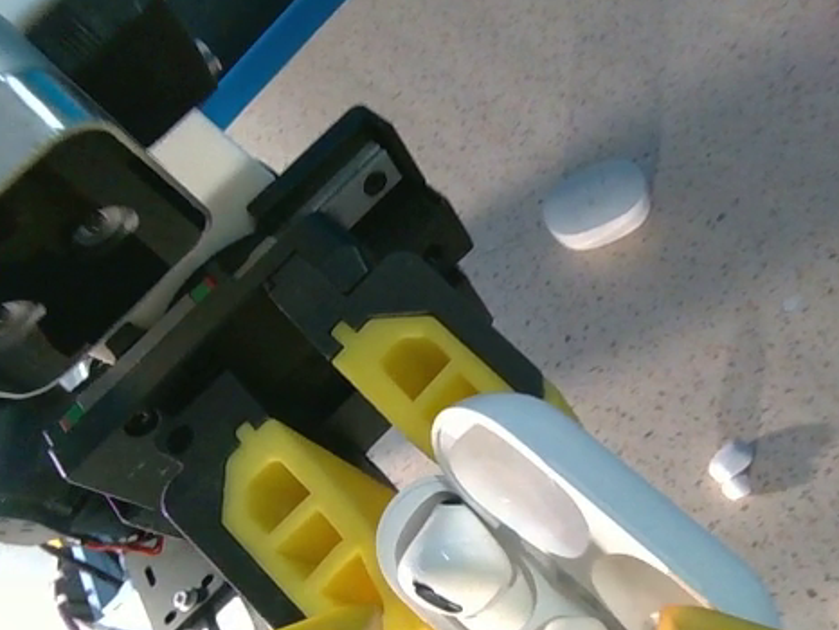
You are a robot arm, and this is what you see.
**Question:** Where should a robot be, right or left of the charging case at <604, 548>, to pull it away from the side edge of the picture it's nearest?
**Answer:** Left.

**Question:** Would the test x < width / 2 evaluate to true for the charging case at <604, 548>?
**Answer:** No.

